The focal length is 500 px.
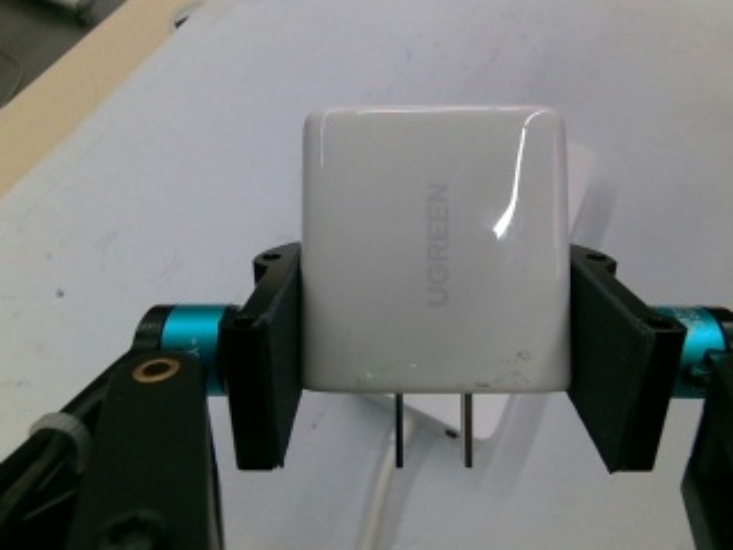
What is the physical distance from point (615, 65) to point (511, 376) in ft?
1.372

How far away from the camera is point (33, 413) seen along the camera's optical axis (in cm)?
28.8

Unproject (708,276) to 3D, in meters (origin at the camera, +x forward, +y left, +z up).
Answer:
(0.318, -0.227, -0.001)

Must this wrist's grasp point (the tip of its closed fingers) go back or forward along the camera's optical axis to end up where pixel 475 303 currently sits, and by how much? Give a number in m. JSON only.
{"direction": "back", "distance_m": 0.017}

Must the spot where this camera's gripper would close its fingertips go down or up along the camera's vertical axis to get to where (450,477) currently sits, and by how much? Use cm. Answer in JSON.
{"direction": "down", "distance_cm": 10.3}

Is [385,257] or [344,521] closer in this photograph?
[385,257]

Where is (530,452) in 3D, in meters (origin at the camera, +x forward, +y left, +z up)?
(0.270, -0.091, -0.098)

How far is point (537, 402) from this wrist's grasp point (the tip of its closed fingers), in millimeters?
202

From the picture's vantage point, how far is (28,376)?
29.9 cm

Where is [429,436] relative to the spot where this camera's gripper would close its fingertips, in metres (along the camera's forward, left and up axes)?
(0.163, -0.021, -0.084)

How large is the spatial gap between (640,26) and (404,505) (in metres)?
0.449

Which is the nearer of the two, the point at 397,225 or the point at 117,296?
the point at 397,225

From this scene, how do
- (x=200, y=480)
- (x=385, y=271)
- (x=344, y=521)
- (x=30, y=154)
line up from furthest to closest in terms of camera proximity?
(x=30, y=154), (x=344, y=521), (x=385, y=271), (x=200, y=480)

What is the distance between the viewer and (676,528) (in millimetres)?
250

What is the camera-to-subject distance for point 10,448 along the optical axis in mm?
279

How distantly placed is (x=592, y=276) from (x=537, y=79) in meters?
0.372

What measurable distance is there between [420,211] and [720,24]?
50.5 cm

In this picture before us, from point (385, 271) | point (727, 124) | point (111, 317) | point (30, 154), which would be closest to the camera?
point (385, 271)

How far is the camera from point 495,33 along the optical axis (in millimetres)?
438

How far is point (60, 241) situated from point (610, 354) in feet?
1.197

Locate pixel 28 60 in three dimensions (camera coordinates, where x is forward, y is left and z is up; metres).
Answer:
(1.363, 0.915, 0.582)

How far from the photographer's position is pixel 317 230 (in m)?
0.098

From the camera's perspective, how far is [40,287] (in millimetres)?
328

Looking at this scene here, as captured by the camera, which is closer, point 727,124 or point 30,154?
point 727,124

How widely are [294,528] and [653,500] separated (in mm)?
190

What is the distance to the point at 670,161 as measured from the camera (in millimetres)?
364

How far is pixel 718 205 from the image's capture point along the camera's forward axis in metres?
0.345
